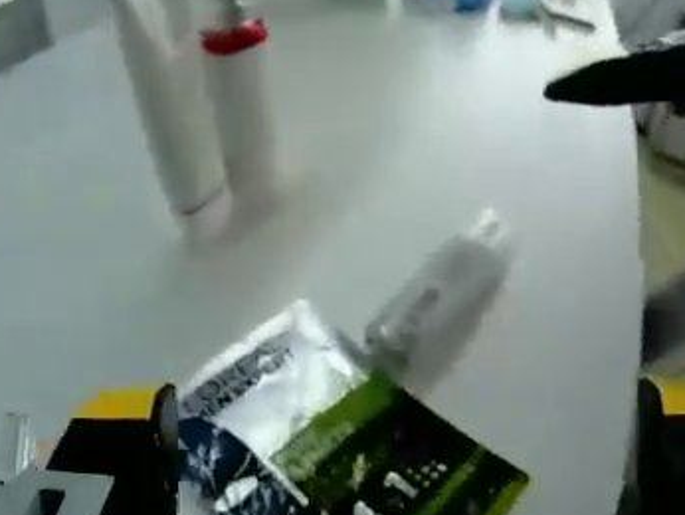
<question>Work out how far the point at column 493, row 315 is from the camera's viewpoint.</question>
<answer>about 23.5cm</answer>
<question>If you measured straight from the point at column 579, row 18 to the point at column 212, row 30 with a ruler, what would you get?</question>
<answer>about 90.2cm</answer>
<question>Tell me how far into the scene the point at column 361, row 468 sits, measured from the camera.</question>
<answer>about 17.6cm</answer>
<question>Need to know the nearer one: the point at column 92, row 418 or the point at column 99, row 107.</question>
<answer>the point at column 92, row 418</answer>
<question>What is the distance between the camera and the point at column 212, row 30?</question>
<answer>about 22.0cm</answer>
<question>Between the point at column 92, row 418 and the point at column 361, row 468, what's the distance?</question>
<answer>about 12.8cm</answer>
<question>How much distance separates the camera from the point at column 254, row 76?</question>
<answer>about 24.1cm</answer>
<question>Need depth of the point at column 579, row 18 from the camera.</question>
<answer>about 73.6cm</answer>
